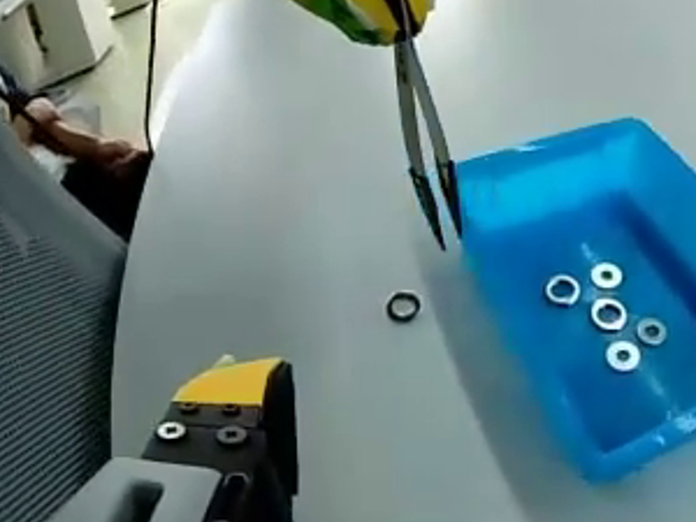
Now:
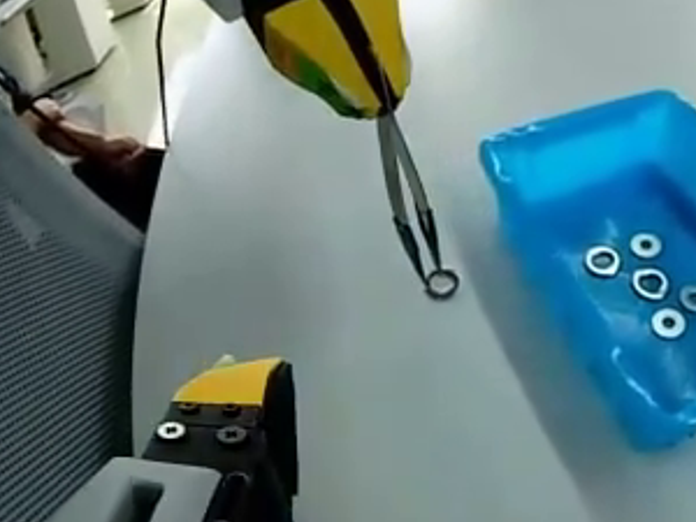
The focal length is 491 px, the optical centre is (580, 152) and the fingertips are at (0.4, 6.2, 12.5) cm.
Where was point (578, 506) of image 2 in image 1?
out of view
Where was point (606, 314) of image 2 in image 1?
[561, 345]
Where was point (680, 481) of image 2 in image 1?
[630, 514]
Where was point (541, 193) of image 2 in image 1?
[504, 220]
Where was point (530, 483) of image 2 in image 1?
[482, 508]
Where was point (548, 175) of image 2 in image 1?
[512, 202]
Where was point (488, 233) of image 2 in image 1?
[453, 257]
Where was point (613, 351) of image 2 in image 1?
[566, 383]
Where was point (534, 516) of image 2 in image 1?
out of view
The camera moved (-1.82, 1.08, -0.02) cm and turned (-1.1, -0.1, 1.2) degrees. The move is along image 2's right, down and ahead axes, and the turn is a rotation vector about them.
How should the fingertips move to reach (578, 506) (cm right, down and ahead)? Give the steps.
Same point in image 1: out of view, so can't triangulate
Depth by eye: about 15.4 cm
Right of the camera: about -0.1 cm
Down from the camera: about 13.7 cm
Offset = (right, down, depth) - fingertips = (-0.1, 13.7, 15.4) - (0.4, 6.2, 12.5) = (-0.5, 7.5, 2.9) cm
Would the fingertips close on that exact spot? no
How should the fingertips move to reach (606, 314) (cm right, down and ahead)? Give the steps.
Same point in image 1: (561, 345)
Lens distortion: small
With the camera's turn undone = (561, 345) rotated by (1.1, 0.1, -1.2) degrees = (566, 335)
Disparity in x = 566 - 606 = -40 px
Pixels from centre = 566 - 580 = -14 px
Depth = (focal length * move right - pixels from centre * move ahead) / disparity = (491 * (-1.82) - (-14) * (-0.02)) / (-40) = (-893.62 - 0.28) / (-40) = -893.9 / (-40) = 22.3 cm
Right of the camera: about 1.2 cm
Down from the camera: about 7.7 cm
Offset = (right, down, depth) - fingertips = (1.2, 7.7, 22.3) - (0.4, 6.2, 12.5) = (0.8, 1.5, 9.8) cm
Would the fingertips close on that exact spot? no
